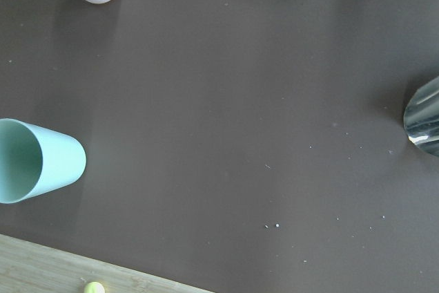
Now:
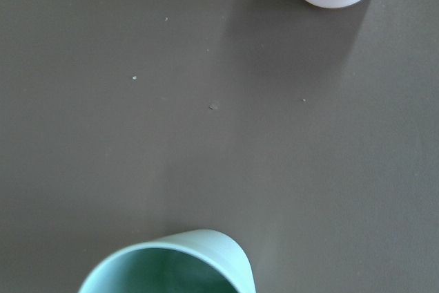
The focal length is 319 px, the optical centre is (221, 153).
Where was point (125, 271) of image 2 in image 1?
[2, 149]
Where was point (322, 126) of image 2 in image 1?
[109, 67]
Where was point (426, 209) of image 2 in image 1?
[165, 100]
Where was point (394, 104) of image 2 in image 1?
[141, 48]
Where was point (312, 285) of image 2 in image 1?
[117, 152]
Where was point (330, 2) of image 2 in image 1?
[97, 0]
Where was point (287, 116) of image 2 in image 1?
[91, 66]
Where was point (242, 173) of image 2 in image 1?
[74, 101]
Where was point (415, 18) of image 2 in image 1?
[145, 0]
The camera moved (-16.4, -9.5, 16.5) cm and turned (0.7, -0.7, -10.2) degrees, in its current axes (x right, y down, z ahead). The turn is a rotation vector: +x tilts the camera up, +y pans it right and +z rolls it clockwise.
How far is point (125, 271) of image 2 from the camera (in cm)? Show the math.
In image 1: (2, 149)
Lens distortion: small
Without the rotation = (2, 149) rotated by (-0.7, 0.7, 10.2) degrees = (12, 115)
Disparity in y = 115 - 271 = -156 px
Pixels from centre = 115 - 153 = -38 px
Depth = (focal length × move down - pixels from centre × move ahead) / disparity = (319 × (-9.5) - (-38) × 16.5) / (-156) = (-3030.5 - (-627)) / (-156) = -2403.5 / (-156) = 15.4 cm
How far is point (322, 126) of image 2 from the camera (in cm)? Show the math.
In image 1: (109, 67)
Lens distortion: small
Without the rotation = (109, 67) rotated by (-0.7, 0.7, 10.2) degrees = (130, 54)
Disparity in x = 130 - 322 = -192 px
Pixels from centre = 130 - 221 = -91 px
Depth = (focal length × move right - pixels from centre × move ahead) / disparity = (319 × (-16.4) - (-91) × 16.5) / (-192) = (-5231.6 - (-1501.5)) / (-192) = -3730.1 / (-192) = 19.4 cm
